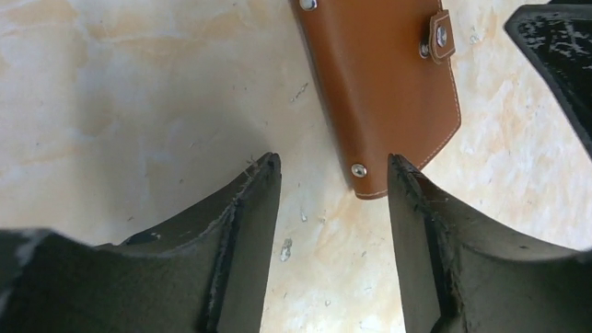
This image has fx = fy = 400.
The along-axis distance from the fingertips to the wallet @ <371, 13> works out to 5.5 centimetres.
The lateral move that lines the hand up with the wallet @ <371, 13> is 1.7 centimetres right.
